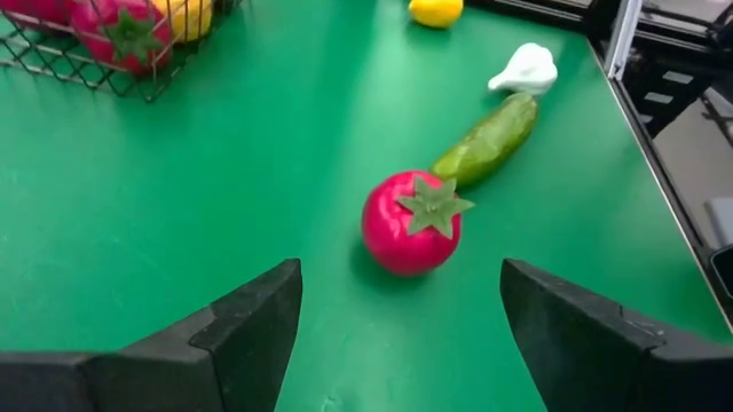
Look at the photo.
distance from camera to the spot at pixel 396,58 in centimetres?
That's 43.6 centimeters.
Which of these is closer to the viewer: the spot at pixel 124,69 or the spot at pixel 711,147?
The spot at pixel 124,69 is in front.
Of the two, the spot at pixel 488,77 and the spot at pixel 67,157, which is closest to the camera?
The spot at pixel 67,157 is closer to the camera.
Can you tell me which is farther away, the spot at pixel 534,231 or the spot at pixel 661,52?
The more distant is the spot at pixel 661,52.
